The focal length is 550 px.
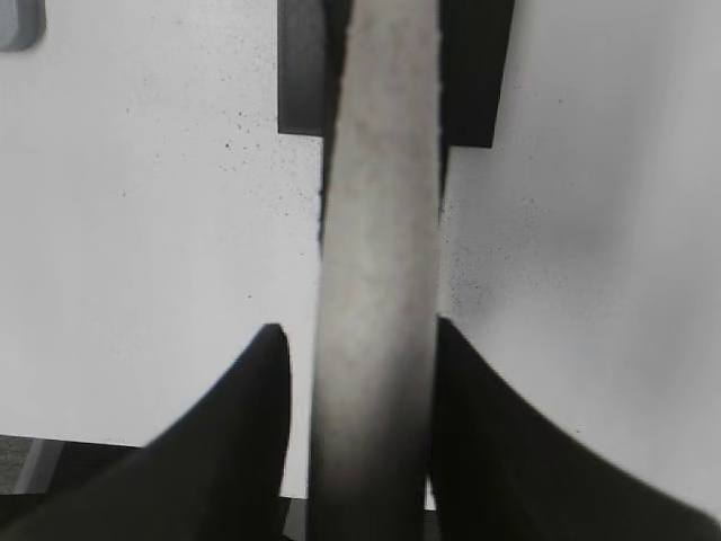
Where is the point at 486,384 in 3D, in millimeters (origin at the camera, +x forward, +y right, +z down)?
(90, 20, 22)

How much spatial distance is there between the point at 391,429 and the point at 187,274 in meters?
0.179

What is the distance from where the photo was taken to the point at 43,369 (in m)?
0.259

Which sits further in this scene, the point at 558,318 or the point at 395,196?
the point at 558,318

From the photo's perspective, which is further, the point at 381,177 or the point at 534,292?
the point at 534,292

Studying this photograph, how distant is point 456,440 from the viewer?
82mm

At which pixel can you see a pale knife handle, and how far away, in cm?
(377,283), 6.9 cm

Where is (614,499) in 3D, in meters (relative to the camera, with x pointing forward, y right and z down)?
(0.061, 0.027, 0.027)

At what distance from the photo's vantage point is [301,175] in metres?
0.215

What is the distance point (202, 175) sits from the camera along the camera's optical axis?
217mm

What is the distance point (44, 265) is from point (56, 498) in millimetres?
378

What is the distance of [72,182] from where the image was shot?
22.1 centimetres

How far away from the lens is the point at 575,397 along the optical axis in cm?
25.0

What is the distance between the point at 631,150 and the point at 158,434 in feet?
0.801

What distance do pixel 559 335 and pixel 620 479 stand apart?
0.180 metres

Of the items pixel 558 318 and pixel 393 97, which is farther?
pixel 558 318

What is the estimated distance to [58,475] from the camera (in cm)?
54.0

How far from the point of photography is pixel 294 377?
25.3 centimetres
